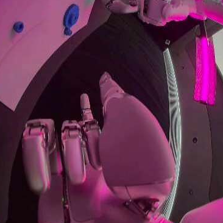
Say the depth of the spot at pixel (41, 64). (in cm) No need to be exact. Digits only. 17
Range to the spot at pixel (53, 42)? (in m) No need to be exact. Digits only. 0.17
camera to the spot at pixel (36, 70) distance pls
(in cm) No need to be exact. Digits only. 16
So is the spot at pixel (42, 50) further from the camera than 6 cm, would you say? Yes
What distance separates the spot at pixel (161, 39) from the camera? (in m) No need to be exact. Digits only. 2.00
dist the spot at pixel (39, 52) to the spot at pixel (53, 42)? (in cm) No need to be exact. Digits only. 5
